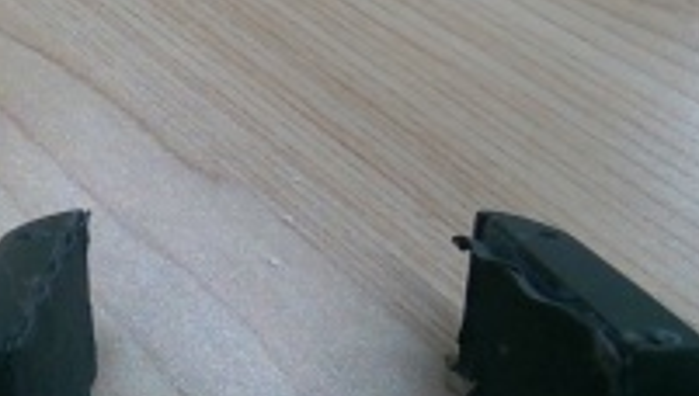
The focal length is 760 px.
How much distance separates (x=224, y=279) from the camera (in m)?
0.113

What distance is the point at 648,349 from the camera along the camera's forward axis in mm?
68

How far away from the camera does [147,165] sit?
4.80 inches

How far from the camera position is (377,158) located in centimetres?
13.0

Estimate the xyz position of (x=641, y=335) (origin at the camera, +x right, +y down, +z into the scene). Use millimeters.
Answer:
(25, 12, 70)

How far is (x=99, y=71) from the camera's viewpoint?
131 millimetres

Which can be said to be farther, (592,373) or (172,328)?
(172,328)

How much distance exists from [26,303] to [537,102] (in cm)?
10.1

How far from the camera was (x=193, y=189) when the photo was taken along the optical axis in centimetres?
12.1

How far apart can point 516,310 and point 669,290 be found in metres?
0.051

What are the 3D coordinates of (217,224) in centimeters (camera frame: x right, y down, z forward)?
(-2.1, 0.4, 11.8)

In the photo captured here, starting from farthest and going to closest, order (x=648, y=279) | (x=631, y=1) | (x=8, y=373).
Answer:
(x=631, y=1) > (x=648, y=279) > (x=8, y=373)

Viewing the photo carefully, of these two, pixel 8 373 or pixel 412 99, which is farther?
pixel 412 99

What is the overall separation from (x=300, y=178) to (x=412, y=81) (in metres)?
0.030

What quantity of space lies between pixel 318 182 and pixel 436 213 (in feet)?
0.064

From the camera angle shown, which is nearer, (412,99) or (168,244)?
(168,244)

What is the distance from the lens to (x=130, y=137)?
0.125 meters

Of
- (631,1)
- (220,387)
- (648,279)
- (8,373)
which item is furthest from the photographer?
(631,1)

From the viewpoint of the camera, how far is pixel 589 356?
0.237 feet

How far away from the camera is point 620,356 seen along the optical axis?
69mm

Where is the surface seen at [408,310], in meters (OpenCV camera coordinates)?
(0.008, 0.017, 0.115)

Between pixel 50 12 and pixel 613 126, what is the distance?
104 millimetres

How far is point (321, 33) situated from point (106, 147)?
47 millimetres
